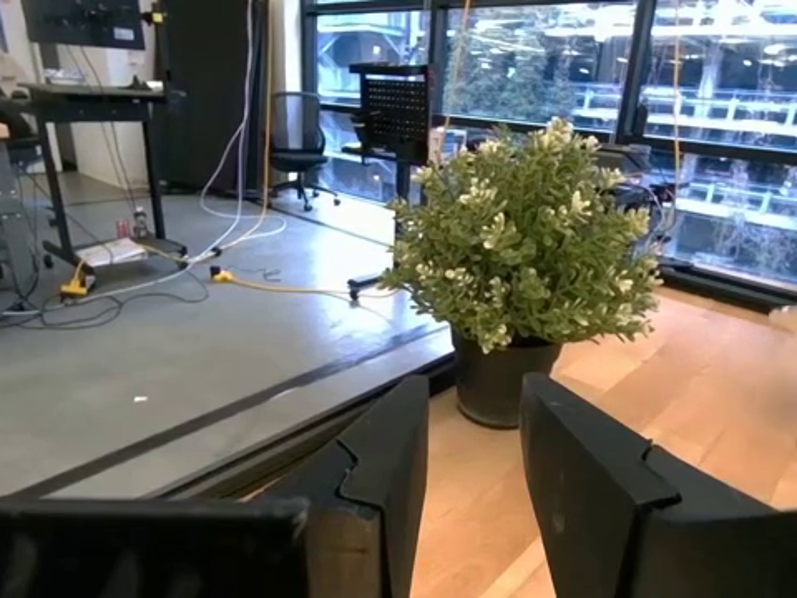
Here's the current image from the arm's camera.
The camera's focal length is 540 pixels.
the small green potted plant at x=520, y=266 camera depth: 32.4 centimetres.
the small green potted plant at x=520, y=266 horizontal side vs hand: Right.
